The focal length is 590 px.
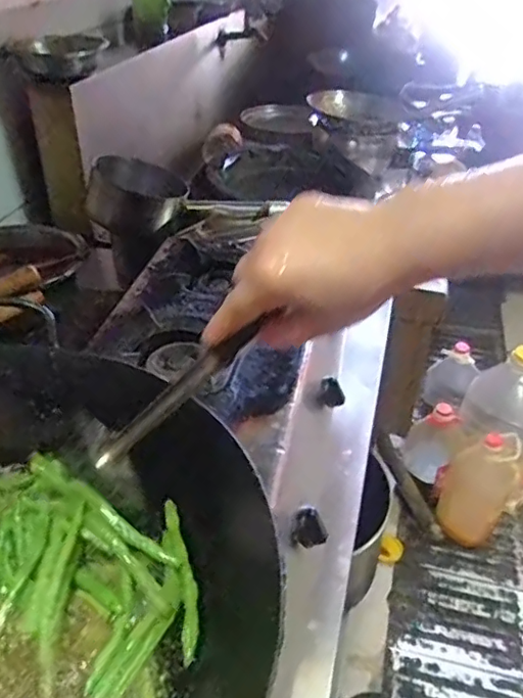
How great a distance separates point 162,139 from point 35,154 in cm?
46.5

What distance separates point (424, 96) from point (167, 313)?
6.493ft

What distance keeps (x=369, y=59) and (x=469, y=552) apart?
1.836 meters

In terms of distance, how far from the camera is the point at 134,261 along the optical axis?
1149mm

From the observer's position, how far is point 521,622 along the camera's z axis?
1419 mm

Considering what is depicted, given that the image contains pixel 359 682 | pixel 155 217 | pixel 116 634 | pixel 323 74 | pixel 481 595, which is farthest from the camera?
pixel 323 74

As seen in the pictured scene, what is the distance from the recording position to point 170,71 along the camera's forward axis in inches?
61.39

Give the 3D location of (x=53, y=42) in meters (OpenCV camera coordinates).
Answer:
(-0.422, -0.623, 1.184)

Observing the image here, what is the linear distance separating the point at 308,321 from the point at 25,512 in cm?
27.3

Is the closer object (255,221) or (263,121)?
(255,221)

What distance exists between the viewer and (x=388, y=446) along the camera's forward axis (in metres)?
1.576

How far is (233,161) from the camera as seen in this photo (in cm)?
148.6

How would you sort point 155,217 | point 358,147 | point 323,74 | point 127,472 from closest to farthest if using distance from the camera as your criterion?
point 127,472 → point 155,217 → point 358,147 → point 323,74

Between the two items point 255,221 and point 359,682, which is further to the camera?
point 359,682

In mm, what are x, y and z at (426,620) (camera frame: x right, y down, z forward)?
(396, 650, 1408)

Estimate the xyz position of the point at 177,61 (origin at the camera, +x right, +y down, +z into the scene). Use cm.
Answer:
(-22.9, -78.1, 158.0)

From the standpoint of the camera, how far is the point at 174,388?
441 millimetres

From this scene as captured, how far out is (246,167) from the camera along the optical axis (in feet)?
5.100

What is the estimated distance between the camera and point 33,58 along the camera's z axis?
3.630 feet

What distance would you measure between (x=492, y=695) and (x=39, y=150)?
1.519 meters

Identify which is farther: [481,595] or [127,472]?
[481,595]

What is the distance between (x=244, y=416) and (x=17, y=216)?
0.900m

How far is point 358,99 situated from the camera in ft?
6.104
